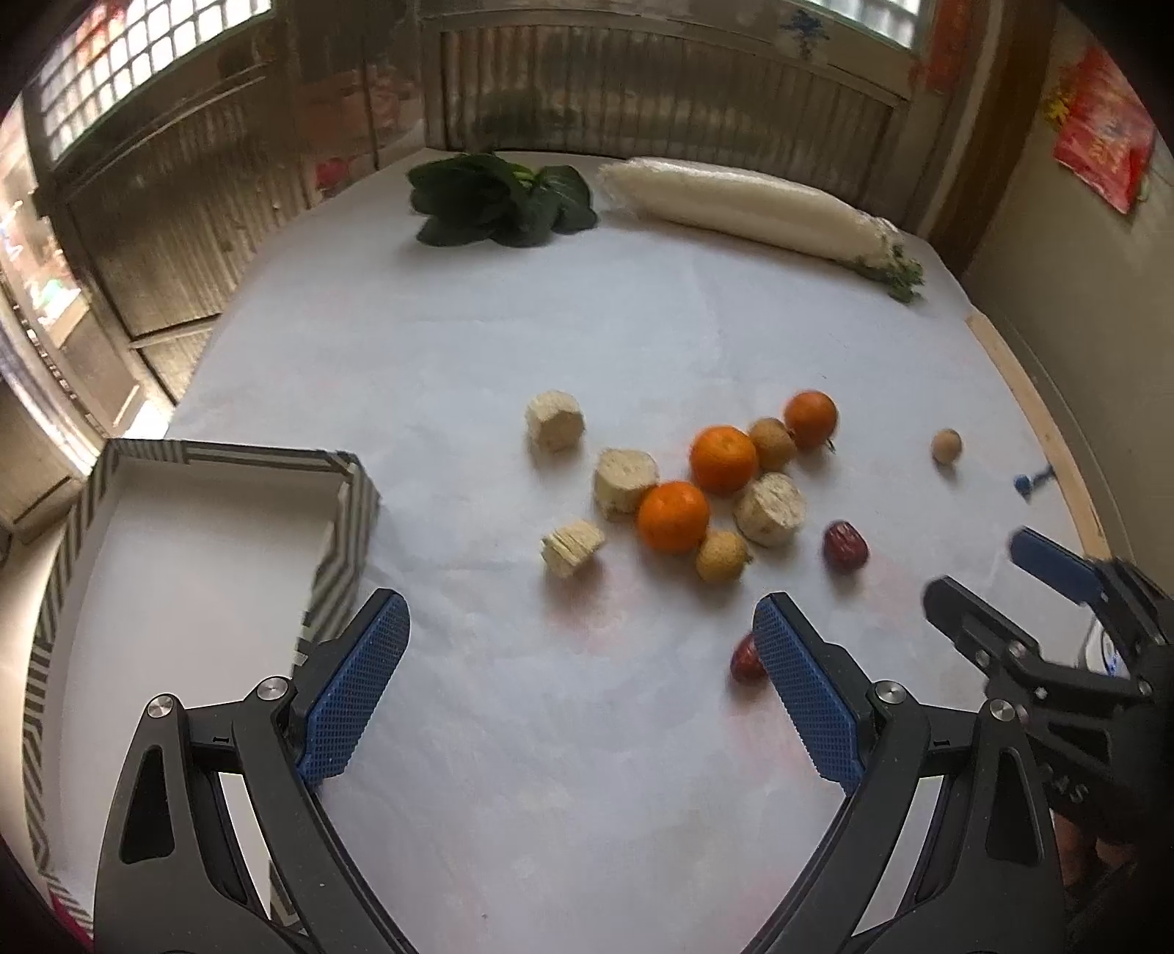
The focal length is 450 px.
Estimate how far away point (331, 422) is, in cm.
22.9
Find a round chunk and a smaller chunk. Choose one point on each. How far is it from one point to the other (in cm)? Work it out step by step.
Round chunk: at (772, 508), depth: about 19.1 cm
Smaller chunk: at (572, 544), depth: about 17.3 cm
Offset across the image: about 9.0 cm
Depth offset = 19.1 - 17.3 = 1.8 cm
Straight-line distance = sqrt(offset across the image^2 + depth offset^2) = sqrt(9.0^2 + 1.8^2) = 9.2 cm
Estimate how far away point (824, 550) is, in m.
0.20
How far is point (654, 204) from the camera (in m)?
0.35
